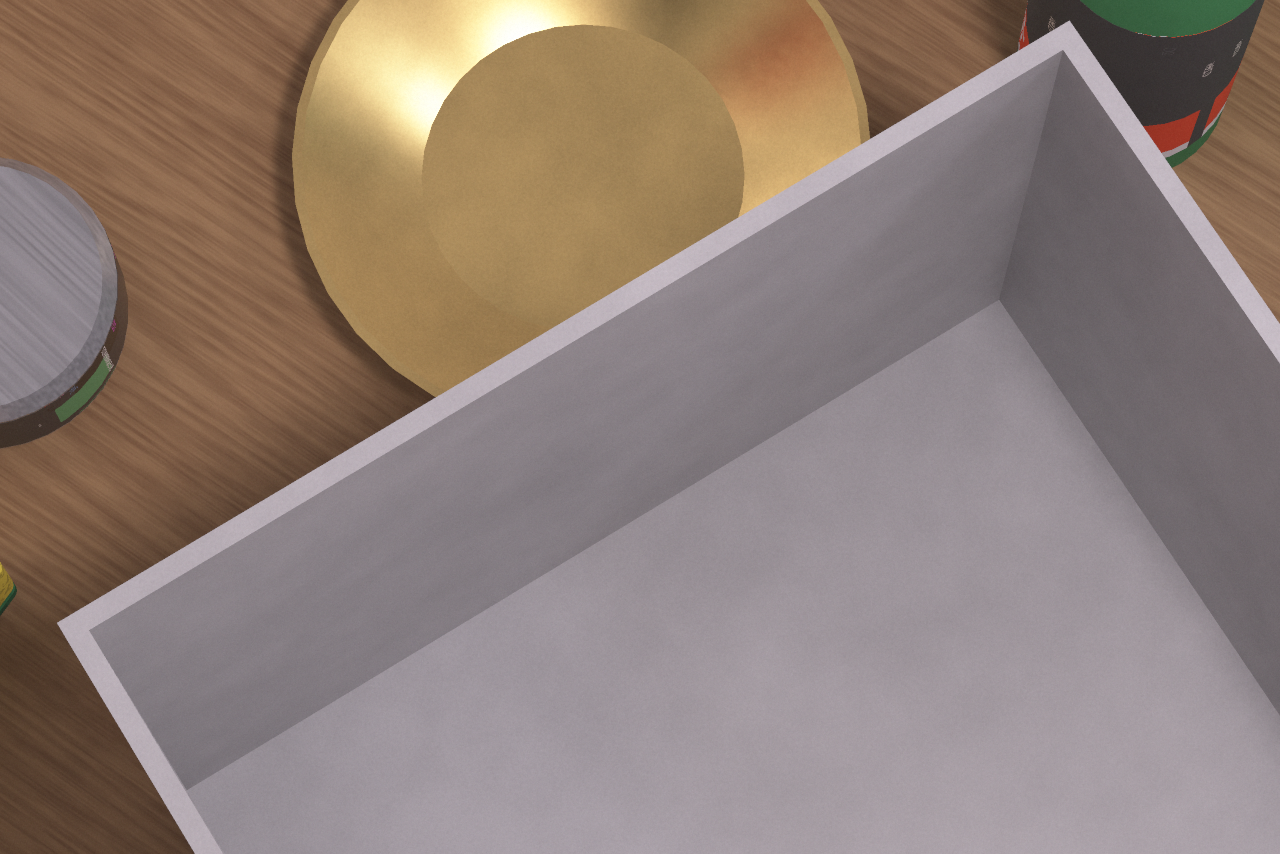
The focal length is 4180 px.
- the spot at pixel 614,97 → the plate at 546,155 length: 0.03m.
- viewer distance to the plate at 546,155: 1.29m.
- spatial distance the spot at pixel 813,92 to the spot at pixel 1186,179: 0.12m.
- measured depth of the spot at pixel 1186,179: 1.30m.
- the spot at pixel 976,171 depth value: 1.13m.
